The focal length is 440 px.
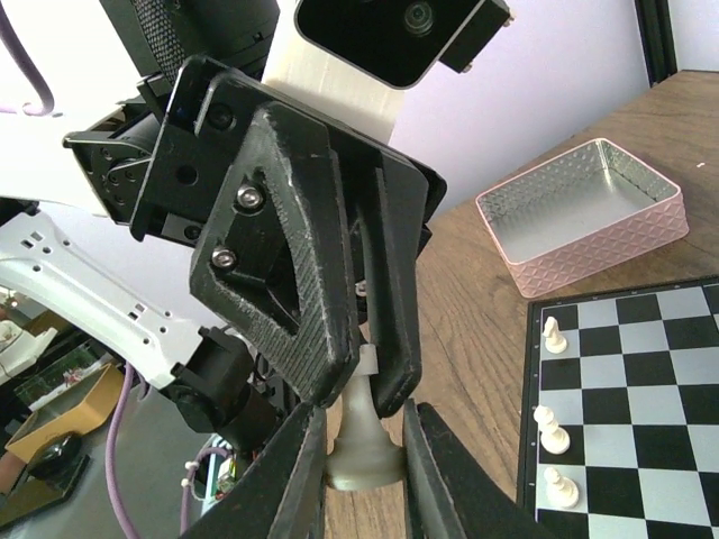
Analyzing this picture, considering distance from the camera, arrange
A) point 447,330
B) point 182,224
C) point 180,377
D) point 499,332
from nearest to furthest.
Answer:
point 182,224, point 180,377, point 499,332, point 447,330

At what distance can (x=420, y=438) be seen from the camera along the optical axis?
75 mm

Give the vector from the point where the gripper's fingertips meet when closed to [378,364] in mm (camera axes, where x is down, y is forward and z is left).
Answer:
(-13, 2, -3)

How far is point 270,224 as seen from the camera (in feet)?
0.406

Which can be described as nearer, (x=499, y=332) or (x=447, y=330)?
(x=499, y=332)

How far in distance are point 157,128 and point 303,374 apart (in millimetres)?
203

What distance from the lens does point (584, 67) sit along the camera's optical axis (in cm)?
70.3

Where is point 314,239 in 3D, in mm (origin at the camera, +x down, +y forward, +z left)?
(-6, 94, 9)

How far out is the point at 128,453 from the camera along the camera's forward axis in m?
0.643

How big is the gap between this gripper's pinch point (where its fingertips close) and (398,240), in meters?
0.045

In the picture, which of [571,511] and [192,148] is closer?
[192,148]

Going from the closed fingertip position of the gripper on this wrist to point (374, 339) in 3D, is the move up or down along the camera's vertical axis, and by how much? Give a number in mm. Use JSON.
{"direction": "up", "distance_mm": 18}

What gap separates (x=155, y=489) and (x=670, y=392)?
56.7cm

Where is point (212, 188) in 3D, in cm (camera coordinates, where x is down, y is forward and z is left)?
(-2.6, 14.2, 4.7)

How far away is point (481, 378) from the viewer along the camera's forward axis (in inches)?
16.67

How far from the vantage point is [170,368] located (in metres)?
0.411

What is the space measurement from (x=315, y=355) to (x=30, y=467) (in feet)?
2.810

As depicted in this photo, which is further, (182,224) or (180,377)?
(180,377)

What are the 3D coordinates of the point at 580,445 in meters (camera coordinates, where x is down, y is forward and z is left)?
(0.127, 0.314, -0.161)

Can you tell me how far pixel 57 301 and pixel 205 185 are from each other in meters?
0.333

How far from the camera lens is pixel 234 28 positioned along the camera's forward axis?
0.178m

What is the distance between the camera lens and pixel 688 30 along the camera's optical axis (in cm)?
64.7

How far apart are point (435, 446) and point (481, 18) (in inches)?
4.58

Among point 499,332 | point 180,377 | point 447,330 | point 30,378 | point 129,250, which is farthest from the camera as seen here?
point 30,378

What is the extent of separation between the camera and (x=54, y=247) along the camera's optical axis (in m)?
0.384

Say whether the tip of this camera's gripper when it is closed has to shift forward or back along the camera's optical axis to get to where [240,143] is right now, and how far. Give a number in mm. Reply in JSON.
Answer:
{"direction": "forward", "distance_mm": 35}

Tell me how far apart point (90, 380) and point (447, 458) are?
35.60 inches
